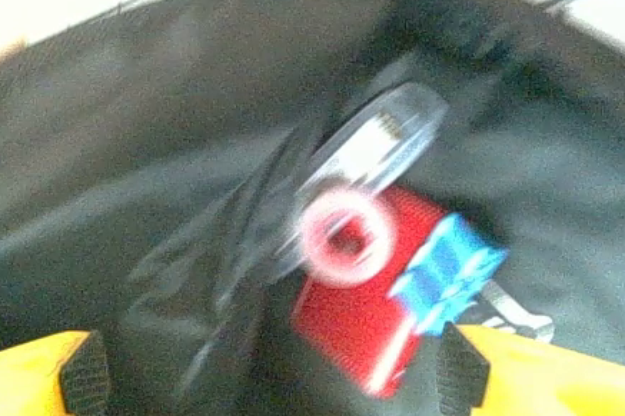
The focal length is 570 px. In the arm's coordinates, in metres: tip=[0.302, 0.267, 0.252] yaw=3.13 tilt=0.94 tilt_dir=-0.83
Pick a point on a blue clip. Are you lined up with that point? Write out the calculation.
Blue clip: pixel (448, 266)
Spot straight below the gripper: (613, 279)
Offset right in the picture ≈ -0.062 m
Offset up in the picture ≈ 0.006 m
Picture right, in the arm's axes = (cos(yaw), sin(yaw)) = (cos(3.13), sin(3.13)) = (-1.000, 0.012)
Picture up, in the arm's axes = (-sin(yaw), cos(yaw)) = (-0.012, -1.000)
Move = offset right × picture right + offset up × picture up = -0.062 × (-1.000, 0.012) + 0.006 × (-0.012, -1.000) = (0.062, -0.007) m
New position = tip + move = (0.302, 0.267) + (0.062, -0.007) = (0.364, 0.260) m
Distance to move = √(0.062² + (-0.007)²) = 0.062 m
Lined up (within 0.02 m)? 0.062 ≥ 0.02, so no
